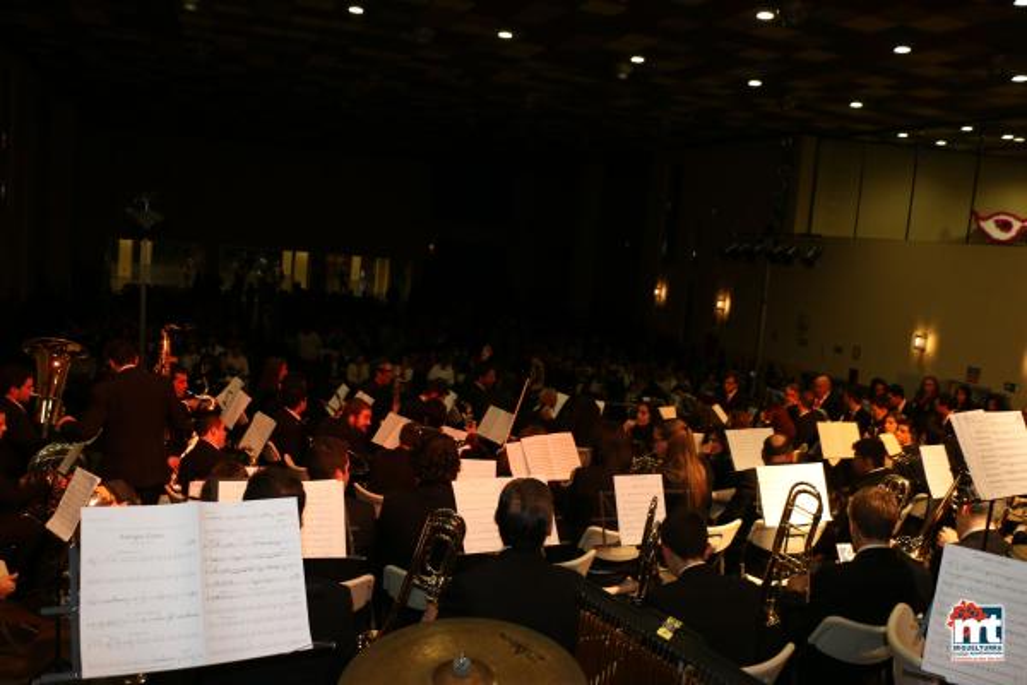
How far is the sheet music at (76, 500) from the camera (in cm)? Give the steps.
Endpoints: (90, 471), (55, 536)
Real size: about 32.8 cm
Apparent size = sqrt((90 - 55)^2 + (536 - 471)^2) = 74 px
Focal length: about 880 px
Distance from the camera = focal length * real size / apparent size = 880 * 32.8 / 74 = 390.1 cm
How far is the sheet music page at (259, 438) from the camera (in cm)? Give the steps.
Endpoints: (272, 417), (250, 457)
Real size: about 35.0 cm
Apparent size = sqrt((272 - 250)^2 + (457 - 417)^2) = 46 px
Distance from the camera = focal length * real size / apparent size = 880 * 35.0 / 46 = 669.6 cm
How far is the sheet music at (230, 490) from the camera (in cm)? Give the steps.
Endpoints: (217, 490), (245, 490)
Real size: about 14.0 cm
Apparent size = 245 - 217 = 28 px
Distance from the camera = focal length * real size / apparent size = 880 * 14.0 / 28 = 440.0 cm
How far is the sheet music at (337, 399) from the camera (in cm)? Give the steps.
Endpoints: (348, 385), (328, 414)
Real size: about 34.9 cm
Apparent size = sqrt((348 - 328)^2 + (414 - 385)^2) = 35 px
Distance from the camera = focal length * real size / apparent size = 880 * 34.9 / 35 = 877.5 cm
